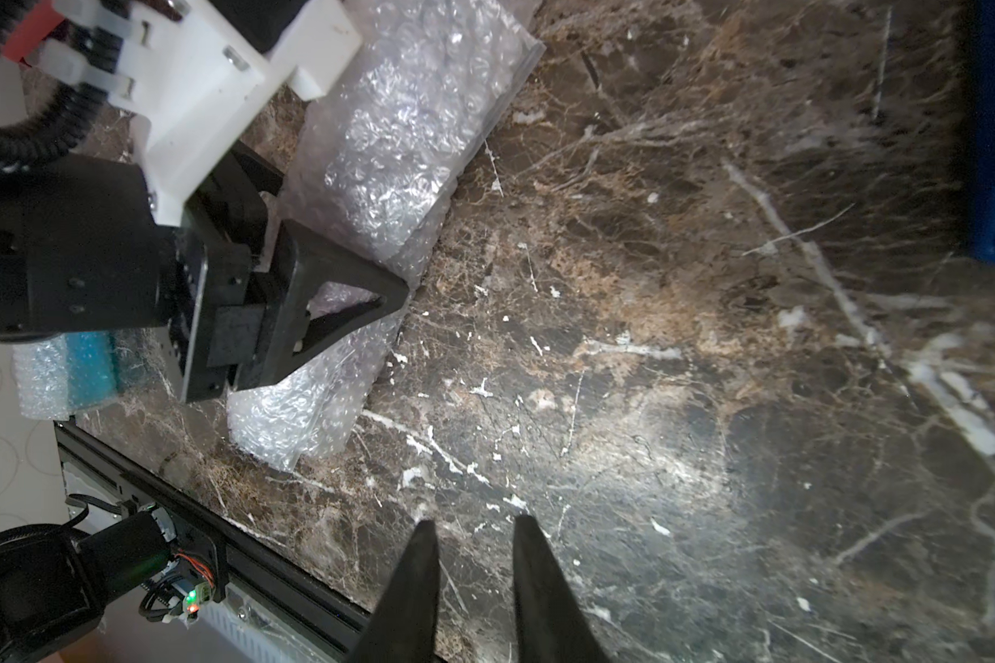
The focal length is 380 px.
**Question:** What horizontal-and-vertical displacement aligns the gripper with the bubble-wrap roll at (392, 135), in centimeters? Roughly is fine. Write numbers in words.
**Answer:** Left by four centimetres and up by eight centimetres.

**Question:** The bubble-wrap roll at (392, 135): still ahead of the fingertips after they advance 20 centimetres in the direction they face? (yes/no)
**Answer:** No.

